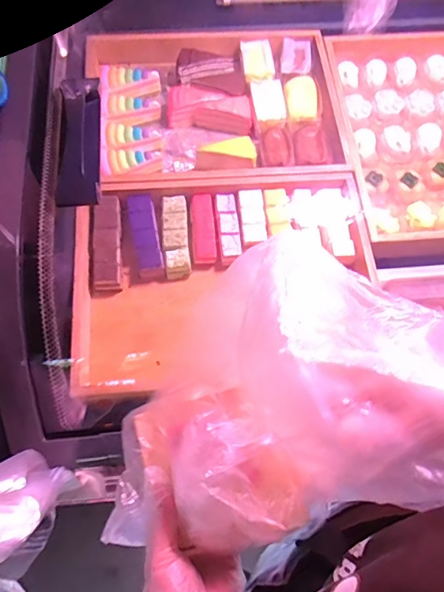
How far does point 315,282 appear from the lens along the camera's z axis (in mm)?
371

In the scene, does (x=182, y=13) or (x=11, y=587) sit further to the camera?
(x=182, y=13)

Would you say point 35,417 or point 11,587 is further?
point 35,417

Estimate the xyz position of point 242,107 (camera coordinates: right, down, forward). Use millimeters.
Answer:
(32, -295, 714)

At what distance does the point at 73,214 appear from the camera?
0.614 meters

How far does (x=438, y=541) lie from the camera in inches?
9.35

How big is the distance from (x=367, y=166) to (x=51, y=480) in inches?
24.71

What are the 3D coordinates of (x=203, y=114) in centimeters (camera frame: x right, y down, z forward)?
(-2.9, -28.7, 71.8)

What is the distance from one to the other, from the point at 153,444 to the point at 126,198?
0.367m

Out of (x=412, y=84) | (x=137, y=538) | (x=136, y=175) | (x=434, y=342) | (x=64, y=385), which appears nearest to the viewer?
(x=434, y=342)

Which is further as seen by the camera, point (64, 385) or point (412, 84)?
point (412, 84)

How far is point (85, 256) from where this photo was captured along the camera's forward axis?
2.043 ft

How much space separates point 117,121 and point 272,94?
0.249m

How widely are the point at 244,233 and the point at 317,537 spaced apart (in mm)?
395

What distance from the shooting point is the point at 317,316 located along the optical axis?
354 millimetres

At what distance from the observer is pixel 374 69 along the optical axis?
30.09 inches

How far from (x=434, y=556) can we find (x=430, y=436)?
0.089m

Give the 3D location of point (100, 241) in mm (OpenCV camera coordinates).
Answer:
(-169, -77, 637)

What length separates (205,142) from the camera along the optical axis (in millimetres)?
742

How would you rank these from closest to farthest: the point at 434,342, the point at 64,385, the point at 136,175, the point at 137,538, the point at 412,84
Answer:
the point at 434,342, the point at 137,538, the point at 64,385, the point at 136,175, the point at 412,84

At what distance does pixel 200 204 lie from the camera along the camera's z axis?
66.5cm

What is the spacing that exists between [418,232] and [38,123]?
1.762 feet

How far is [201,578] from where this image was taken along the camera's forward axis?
38.4 cm
